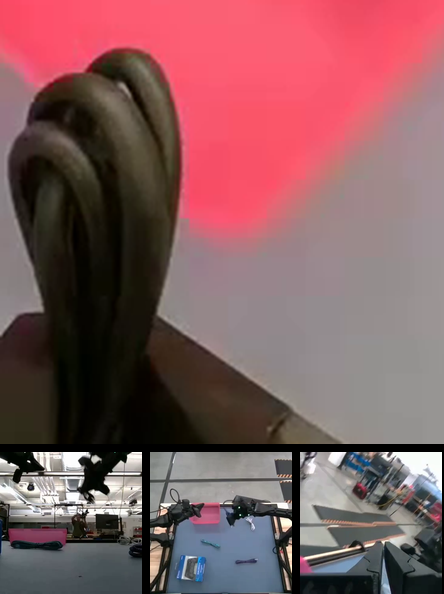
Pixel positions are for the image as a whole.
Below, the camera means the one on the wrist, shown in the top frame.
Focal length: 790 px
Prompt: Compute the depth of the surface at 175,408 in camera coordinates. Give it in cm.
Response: 8.0 cm.

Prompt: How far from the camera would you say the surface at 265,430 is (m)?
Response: 0.075 m.

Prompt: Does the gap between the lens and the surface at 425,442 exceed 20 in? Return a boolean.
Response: False

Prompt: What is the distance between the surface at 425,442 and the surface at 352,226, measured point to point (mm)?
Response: 84 mm.

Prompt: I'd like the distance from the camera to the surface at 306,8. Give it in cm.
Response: 36.3 cm.

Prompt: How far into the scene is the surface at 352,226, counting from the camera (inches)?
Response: 13.1 in.

